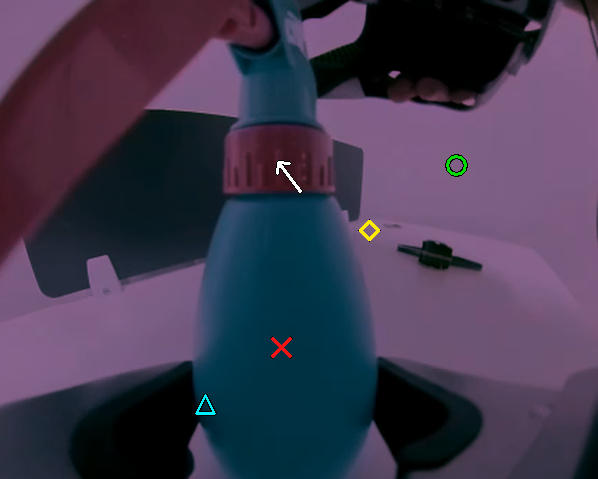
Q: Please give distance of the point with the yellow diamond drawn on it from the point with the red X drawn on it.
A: Somewhere around 24 inches.
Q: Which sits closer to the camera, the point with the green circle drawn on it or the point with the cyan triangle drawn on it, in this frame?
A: The point with the cyan triangle drawn on it, it seems.
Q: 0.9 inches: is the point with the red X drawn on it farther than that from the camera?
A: yes
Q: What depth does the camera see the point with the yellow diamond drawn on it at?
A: Approximately 24 inches.
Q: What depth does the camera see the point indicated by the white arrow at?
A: Depth: 2 inches.
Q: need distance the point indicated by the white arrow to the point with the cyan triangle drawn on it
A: The distance is about 3 inches.
